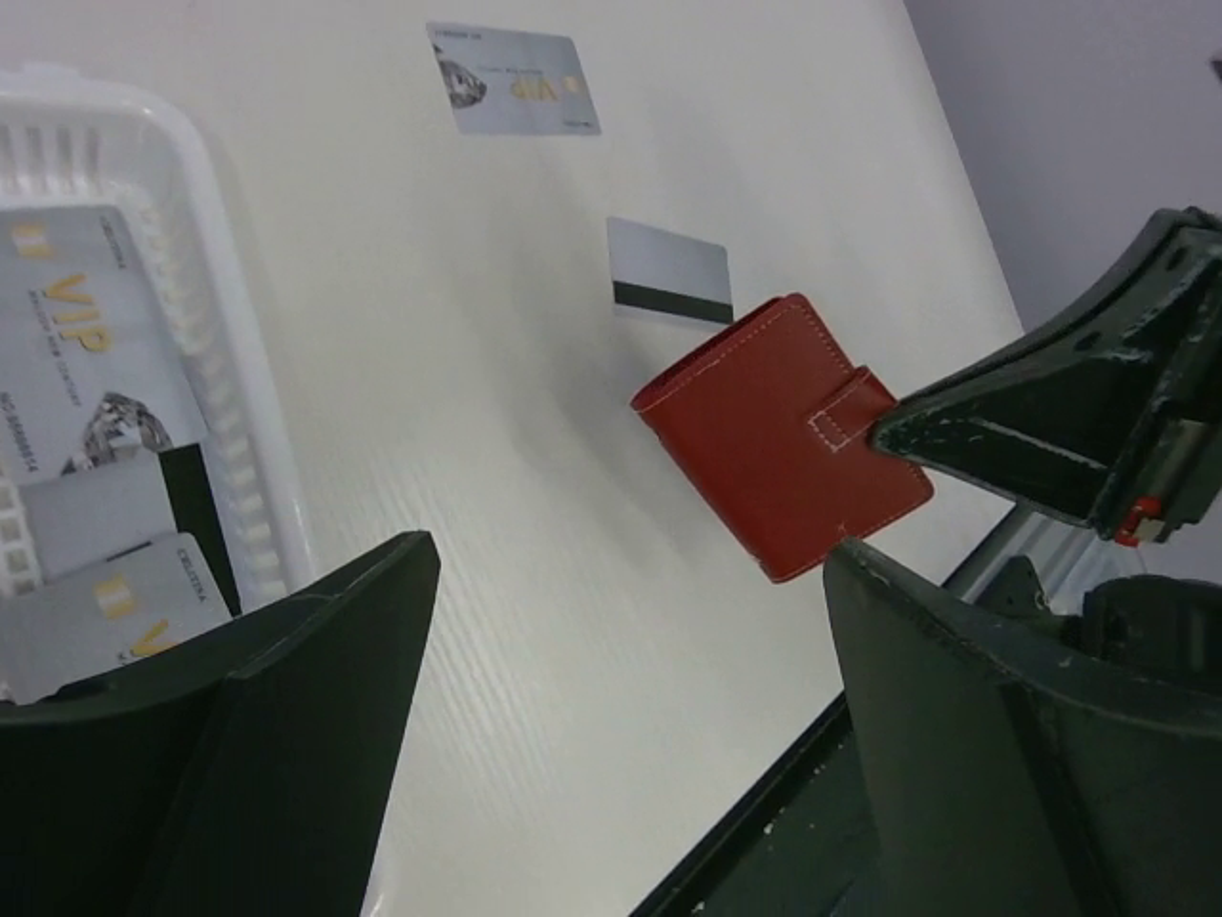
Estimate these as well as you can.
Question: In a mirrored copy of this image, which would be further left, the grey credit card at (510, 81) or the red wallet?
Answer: The red wallet.

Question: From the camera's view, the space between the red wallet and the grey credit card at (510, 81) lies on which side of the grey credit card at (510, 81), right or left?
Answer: Right.

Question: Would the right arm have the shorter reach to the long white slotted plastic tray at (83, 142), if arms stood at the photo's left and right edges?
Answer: No.

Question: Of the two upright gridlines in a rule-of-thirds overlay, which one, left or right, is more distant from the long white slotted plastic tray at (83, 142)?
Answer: Right.

